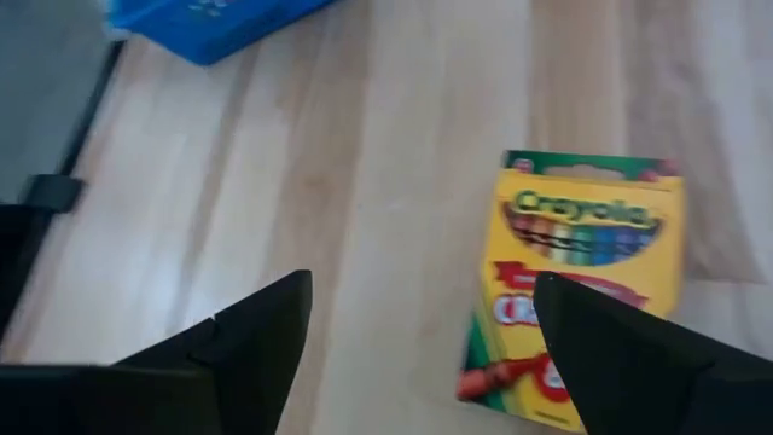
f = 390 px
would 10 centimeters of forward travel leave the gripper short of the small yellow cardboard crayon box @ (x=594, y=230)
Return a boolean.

false

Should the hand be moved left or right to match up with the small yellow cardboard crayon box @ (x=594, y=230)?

right

